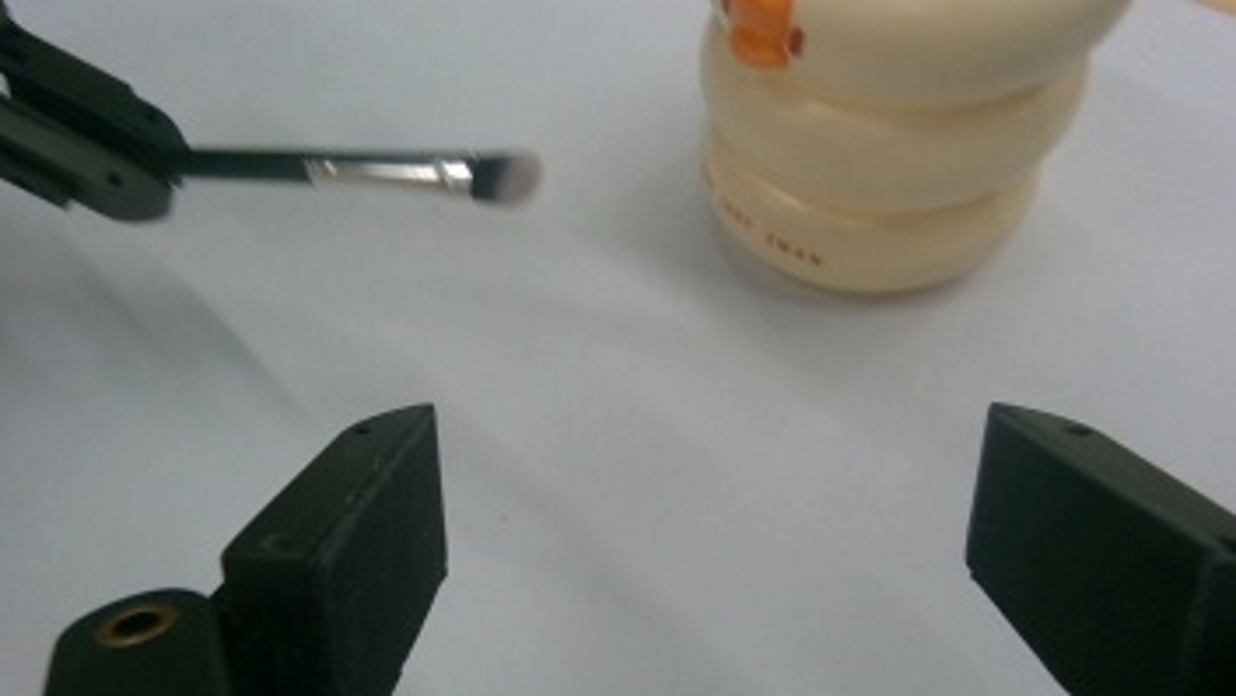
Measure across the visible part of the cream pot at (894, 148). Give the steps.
Actual size ≈ 9.5 cm
Edges: (702, 146), (1052, 146)
Size in pixels = 1052 - 702 = 350 px
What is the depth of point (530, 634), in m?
0.188
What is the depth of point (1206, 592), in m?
0.066
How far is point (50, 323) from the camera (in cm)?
25.1
